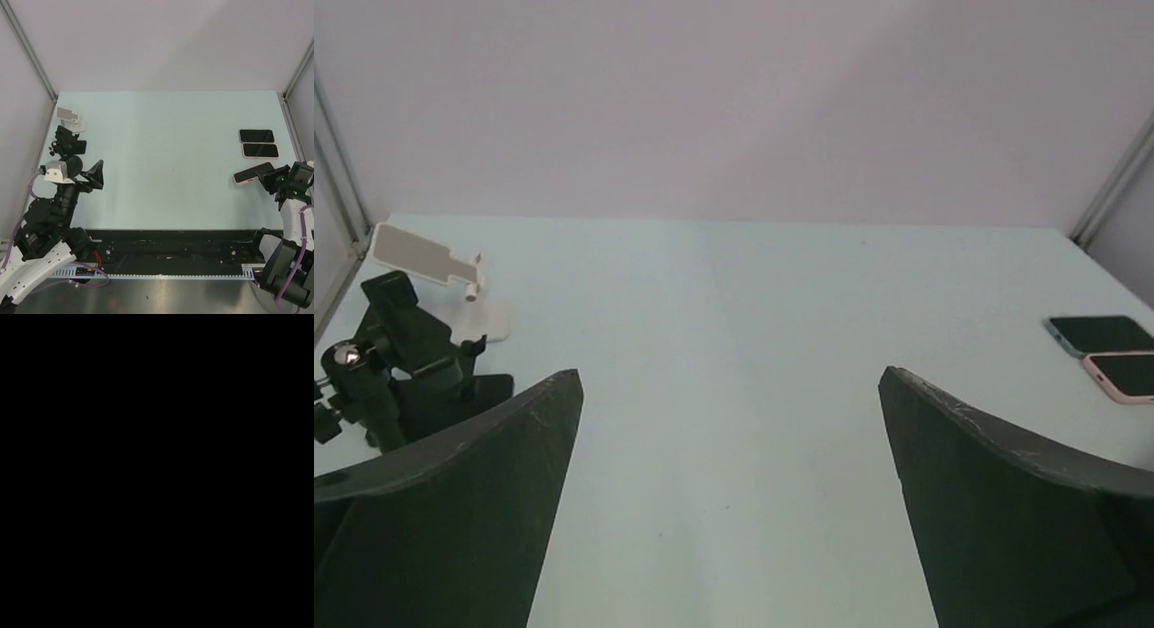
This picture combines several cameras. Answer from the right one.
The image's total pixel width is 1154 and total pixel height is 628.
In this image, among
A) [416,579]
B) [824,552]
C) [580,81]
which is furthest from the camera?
[580,81]

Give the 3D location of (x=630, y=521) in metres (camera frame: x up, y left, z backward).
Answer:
(-0.169, 0.090, -0.424)

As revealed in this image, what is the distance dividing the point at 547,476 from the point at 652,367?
429 millimetres

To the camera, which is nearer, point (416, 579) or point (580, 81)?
point (416, 579)

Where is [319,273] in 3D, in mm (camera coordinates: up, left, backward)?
(52, 495, -599)

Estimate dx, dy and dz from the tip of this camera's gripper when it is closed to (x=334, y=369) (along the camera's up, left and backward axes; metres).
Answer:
(-0.012, 0.234, -0.147)

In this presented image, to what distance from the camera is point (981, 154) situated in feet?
2.632

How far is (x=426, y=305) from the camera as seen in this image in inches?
22.55

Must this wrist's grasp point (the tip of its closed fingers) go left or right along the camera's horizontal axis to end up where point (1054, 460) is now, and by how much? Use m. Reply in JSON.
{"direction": "right", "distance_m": 0.054}

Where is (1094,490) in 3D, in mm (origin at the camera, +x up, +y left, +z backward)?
(-23, -47, -67)

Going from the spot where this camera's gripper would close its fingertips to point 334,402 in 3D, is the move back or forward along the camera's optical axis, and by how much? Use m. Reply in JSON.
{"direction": "forward", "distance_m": 0.156}

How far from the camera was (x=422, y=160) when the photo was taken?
648 mm

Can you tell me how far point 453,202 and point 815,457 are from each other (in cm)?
58.1

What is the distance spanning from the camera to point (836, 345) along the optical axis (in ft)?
2.041

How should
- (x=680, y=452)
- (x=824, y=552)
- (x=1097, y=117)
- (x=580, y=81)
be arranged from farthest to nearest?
(x=1097, y=117), (x=580, y=81), (x=680, y=452), (x=824, y=552)

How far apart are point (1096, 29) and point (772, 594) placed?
0.838m

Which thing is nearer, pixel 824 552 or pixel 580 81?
pixel 824 552

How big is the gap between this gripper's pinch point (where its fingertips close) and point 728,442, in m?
0.363

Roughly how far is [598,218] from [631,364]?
0.292 meters

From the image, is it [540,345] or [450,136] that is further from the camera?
[450,136]

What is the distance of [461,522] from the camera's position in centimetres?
9.0

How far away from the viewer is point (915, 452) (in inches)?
4.90

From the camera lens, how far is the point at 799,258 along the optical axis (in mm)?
751

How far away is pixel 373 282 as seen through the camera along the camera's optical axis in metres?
0.309

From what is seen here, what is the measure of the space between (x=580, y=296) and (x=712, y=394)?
0.214m

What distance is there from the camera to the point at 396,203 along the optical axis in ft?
2.225

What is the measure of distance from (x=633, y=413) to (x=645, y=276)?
0.223m
